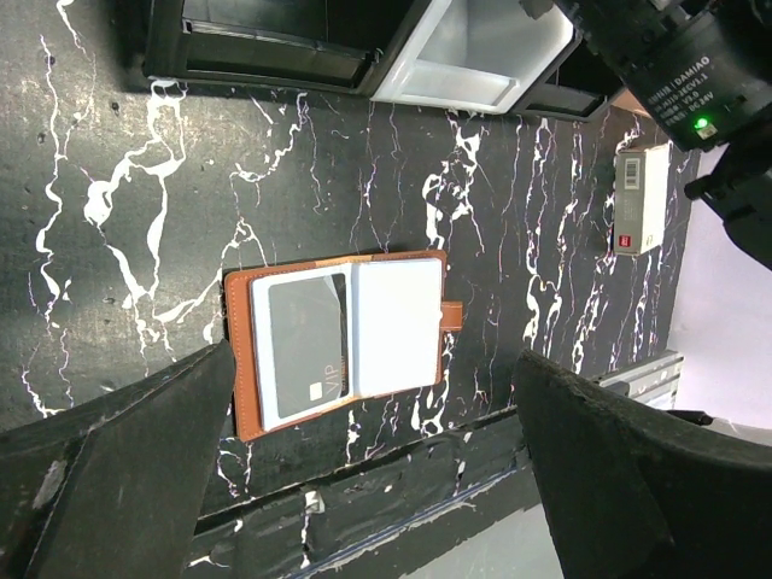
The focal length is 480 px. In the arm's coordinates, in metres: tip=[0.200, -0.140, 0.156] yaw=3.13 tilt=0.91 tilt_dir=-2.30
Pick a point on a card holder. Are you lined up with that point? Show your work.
Card holder: at (250, 425)
Spot straight below the gripper: (204, 280)
Gap right in the image: about 0.018 m
Gap up in the image: about -0.090 m
Image right, in the arm's axes = (cos(yaw), sin(yaw)) = (cos(3.13), sin(3.13)) = (-1.000, 0.012)
Image up, in the arm's axes = (-sin(yaw), cos(yaw)) = (-0.012, -1.000)
Move = gap right * image right + gap up * image up = 0.018 * (-1.000, 0.012) + (-0.090) * (-0.012, -1.000) = (-0.017, 0.090) m
New position = tip + move = (0.200, -0.140) + (-0.017, 0.090) = (0.183, -0.050) m
Length of the move = sqrt((-0.017)^2 + 0.090^2) = 0.092 m
Lined up (within 0.02 m)? 0.092 >= 0.02, so no
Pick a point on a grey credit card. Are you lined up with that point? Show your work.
Grey credit card: at (309, 308)
Spot straight below the gripper: (204, 280)
Gap right in the image: about 0.058 m
Gap up in the image: about -0.023 m
Image right, in the arm's axes = (cos(yaw), sin(yaw)) = (cos(3.13), sin(3.13)) = (-1.000, 0.012)
Image up, in the arm's axes = (-sin(yaw), cos(yaw)) = (-0.012, -1.000)
Move = gap right * image right + gap up * image up = 0.058 * (-1.000, 0.012) + (-0.023) * (-0.012, -1.000) = (-0.058, 0.024) m
New position = tip + move = (0.200, -0.140) + (-0.058, 0.024) = (0.142, -0.116) m
Length of the move = sqrt((-0.058)^2 + 0.024^2) = 0.063 m
Lined up (within 0.02 m)? 0.063 >= 0.02, so no
